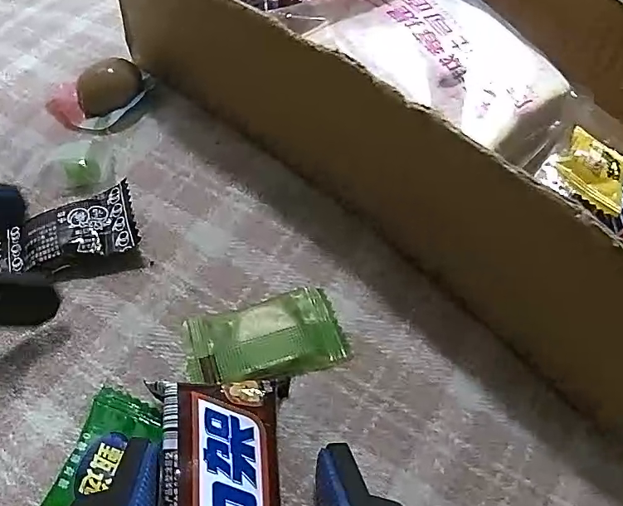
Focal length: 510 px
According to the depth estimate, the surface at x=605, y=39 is 21.1 cm from the camera.
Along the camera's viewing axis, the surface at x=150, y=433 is 12.7 cm out.
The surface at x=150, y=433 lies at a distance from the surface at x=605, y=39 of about 26.3 cm.
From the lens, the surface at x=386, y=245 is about 17.4 cm away.
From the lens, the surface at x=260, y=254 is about 16.7 cm away.
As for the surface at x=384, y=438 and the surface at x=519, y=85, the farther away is the surface at x=519, y=85.
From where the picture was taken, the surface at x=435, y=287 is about 16.7 cm away.
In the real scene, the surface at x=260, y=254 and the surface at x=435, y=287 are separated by 5.9 cm, point to point.
